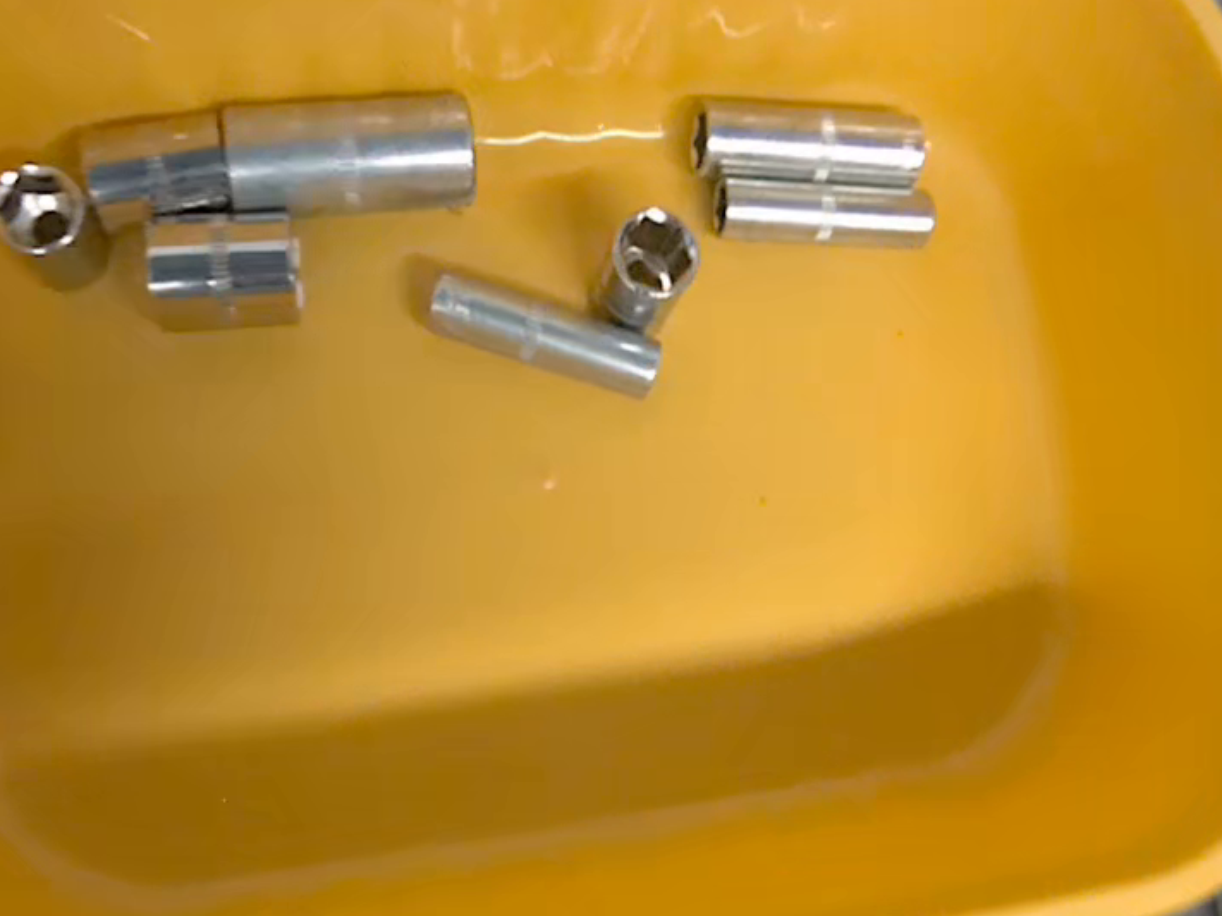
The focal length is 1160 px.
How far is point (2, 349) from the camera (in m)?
0.215
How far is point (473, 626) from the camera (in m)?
0.225
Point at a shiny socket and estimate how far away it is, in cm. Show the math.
Pixel: (492, 318)
Edge pixels: (430, 297), (656, 373)
Apparent size = sqrt((656 - 430)^2 + (373 - 297)^2) = 238 px
True size: about 4.6 cm
Depth = focal length * true size / apparent size = 1160 * 4.6 / 238 = 22.4 cm
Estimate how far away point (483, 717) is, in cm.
22.4
